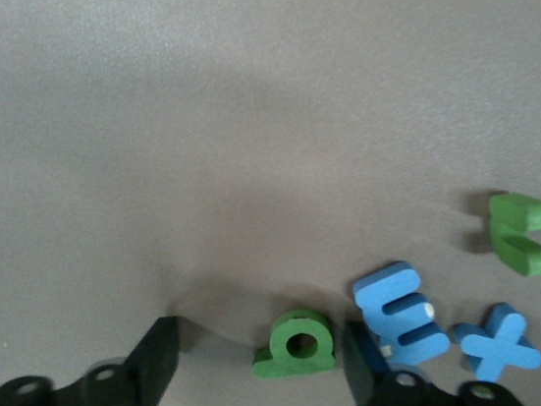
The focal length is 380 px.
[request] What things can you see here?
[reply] Two green letters, a blue letter, a blue X-shaped piece, gripper fingers
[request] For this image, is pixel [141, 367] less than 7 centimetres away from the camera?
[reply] no
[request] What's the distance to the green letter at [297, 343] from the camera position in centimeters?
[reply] 14.7
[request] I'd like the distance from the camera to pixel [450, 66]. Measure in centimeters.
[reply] 12.2
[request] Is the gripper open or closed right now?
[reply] The gripper is open, with its two fingers spread apart.
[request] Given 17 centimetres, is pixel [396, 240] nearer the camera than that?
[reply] yes
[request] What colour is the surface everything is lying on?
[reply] The surface is a greyish beige.
